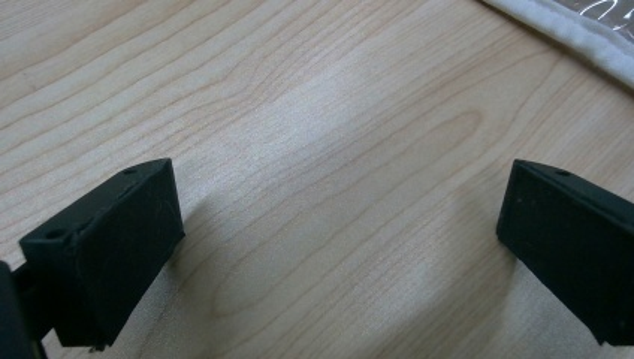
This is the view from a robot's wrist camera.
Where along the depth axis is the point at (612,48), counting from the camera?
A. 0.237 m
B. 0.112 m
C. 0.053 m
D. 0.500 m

B.

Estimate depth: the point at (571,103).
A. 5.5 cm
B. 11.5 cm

B.

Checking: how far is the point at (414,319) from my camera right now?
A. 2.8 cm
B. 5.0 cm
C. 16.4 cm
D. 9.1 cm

D.

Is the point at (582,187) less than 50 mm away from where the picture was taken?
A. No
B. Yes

A.

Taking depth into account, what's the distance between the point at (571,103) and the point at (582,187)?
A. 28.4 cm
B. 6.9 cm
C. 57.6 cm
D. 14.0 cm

B.

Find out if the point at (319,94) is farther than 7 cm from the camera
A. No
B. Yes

B.

